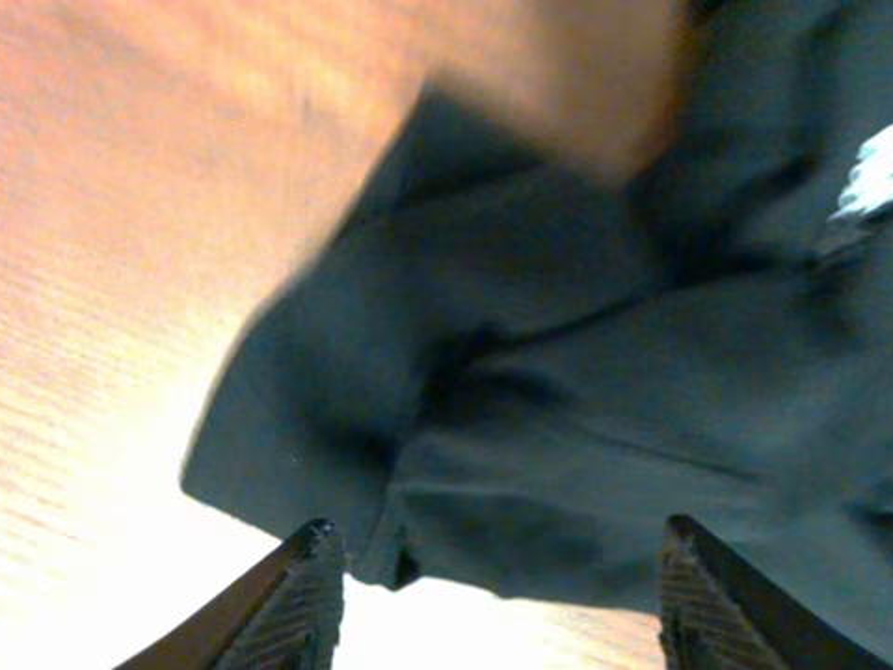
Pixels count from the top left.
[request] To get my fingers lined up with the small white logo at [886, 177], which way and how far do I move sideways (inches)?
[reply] right: 5.4 inches
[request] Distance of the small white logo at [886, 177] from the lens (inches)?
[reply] approximately 8.1 inches
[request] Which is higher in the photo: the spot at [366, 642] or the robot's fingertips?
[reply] the robot's fingertips
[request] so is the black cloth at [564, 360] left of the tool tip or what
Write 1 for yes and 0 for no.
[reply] 0
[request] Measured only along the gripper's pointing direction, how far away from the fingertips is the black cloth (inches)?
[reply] approximately 4.4 inches
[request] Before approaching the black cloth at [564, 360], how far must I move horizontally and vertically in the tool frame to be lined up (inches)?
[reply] right: 1.0 inches; down: 1.0 inches
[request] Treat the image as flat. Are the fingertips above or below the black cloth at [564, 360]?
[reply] below
